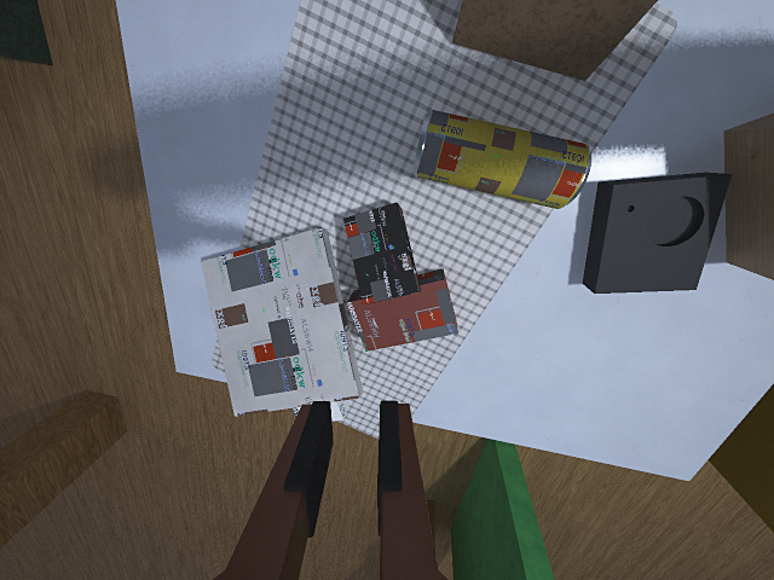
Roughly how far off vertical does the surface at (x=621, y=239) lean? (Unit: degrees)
roughly 90°
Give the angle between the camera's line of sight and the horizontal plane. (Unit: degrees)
roughly 65°
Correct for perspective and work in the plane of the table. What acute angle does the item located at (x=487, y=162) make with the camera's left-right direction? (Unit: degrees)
roughly 12°
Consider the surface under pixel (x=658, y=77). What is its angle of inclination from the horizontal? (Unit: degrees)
roughly 0°
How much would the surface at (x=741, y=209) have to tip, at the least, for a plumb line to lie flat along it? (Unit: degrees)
roughly 0°
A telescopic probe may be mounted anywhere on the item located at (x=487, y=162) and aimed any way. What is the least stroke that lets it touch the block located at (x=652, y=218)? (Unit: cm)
roughly 3.3 centimetres
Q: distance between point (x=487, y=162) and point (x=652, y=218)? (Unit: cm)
roughly 16.3 centimetres
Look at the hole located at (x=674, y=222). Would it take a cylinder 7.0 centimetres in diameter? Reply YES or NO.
NO
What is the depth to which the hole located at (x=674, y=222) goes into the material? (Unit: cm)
roughly 0.8 centimetres
